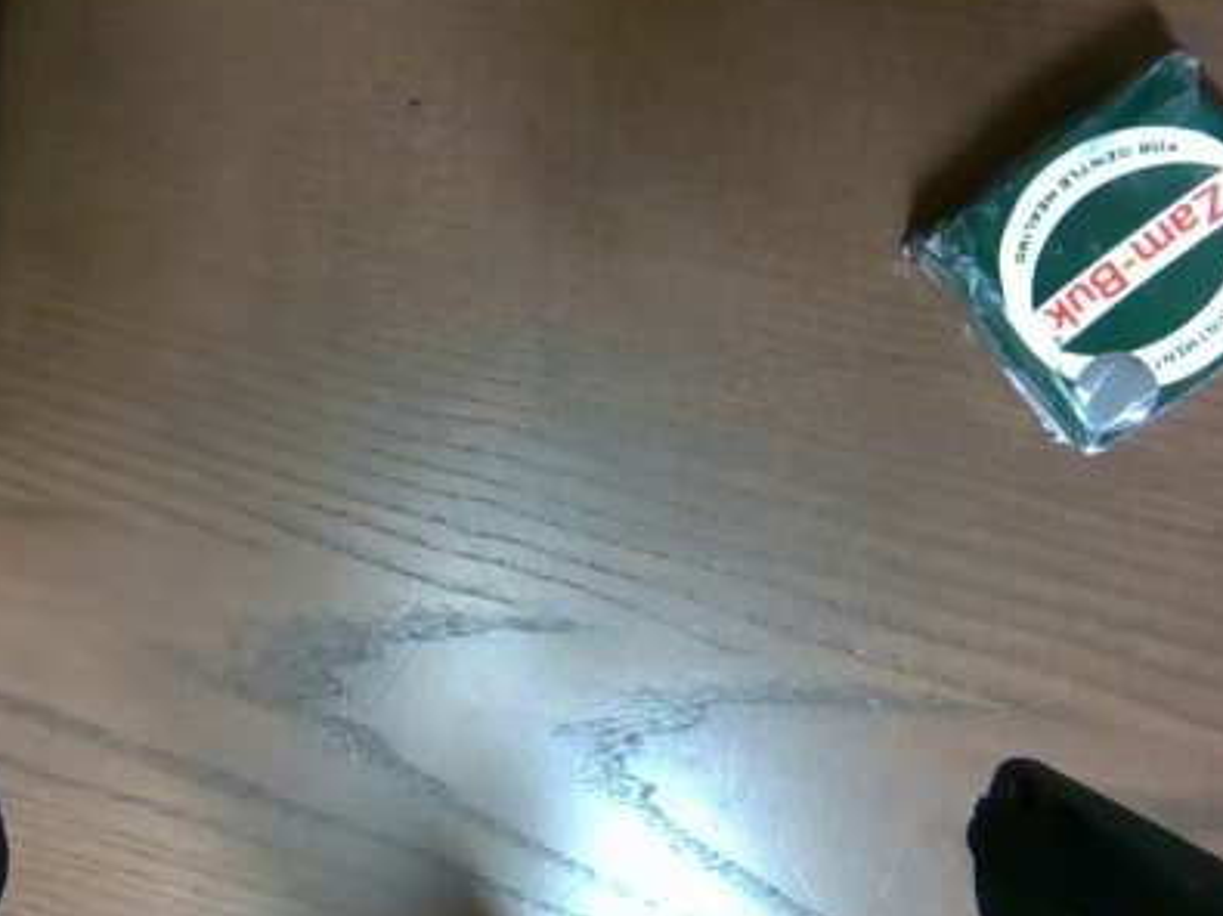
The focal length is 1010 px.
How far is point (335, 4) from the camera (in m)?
0.258
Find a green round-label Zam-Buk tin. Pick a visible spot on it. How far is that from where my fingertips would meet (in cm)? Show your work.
Where the fingertips would meet: at (468, 822), depth ~ 9.5 cm
Green round-label Zam-Buk tin: at (1140, 252), depth ~ 21.4 cm
Forward = object depth - fingertip depth = 21.4 - 9.5 = 11.9 cm
Right of the fingertips ~ 14.3 cm
Down from the fingertips ~ -8.0 cm
Total distance = sqrt(forward**2 + right**2 + down**2) = sqrt(11.9**2 + 14.3**2 + (-8.0)**2) = 20.3 cm
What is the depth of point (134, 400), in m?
0.286
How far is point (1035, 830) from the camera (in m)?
0.085
